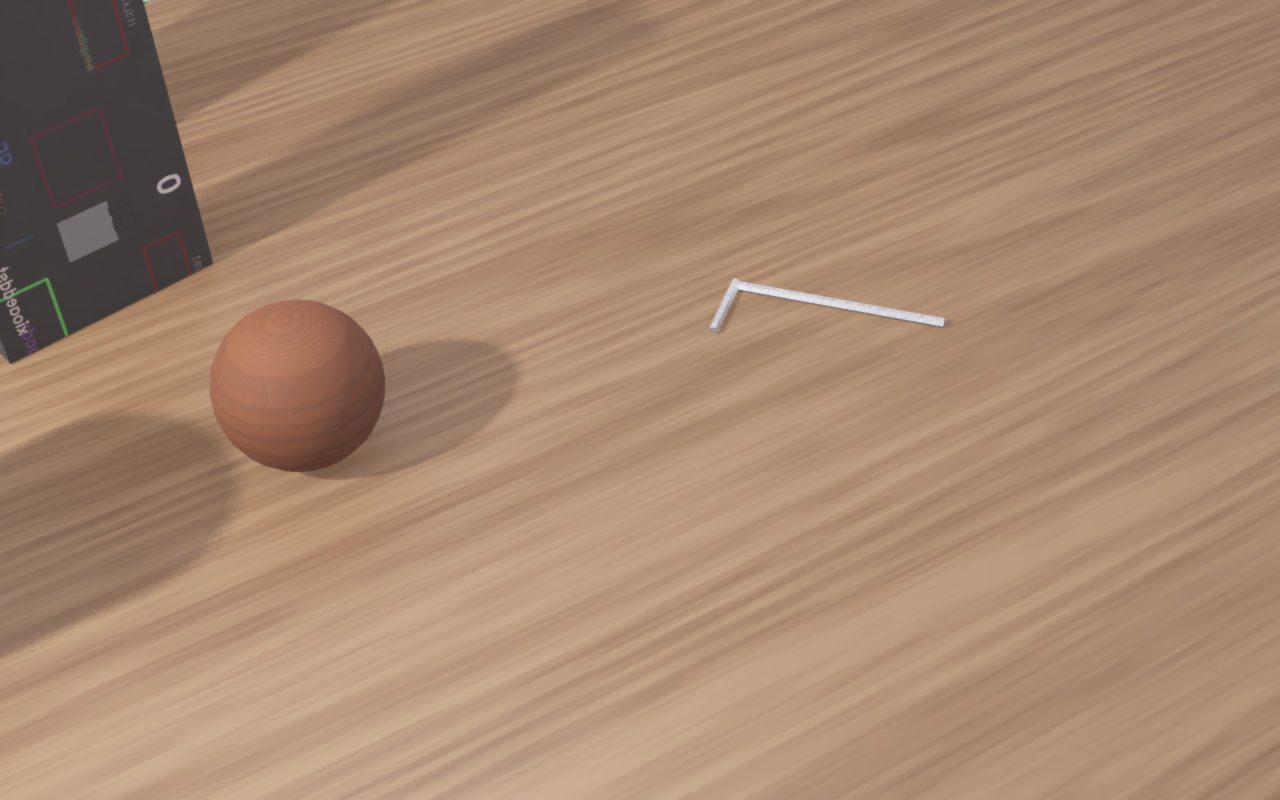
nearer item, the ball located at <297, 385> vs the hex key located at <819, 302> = the ball
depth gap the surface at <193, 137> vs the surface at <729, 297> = 10cm
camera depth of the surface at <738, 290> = 62cm
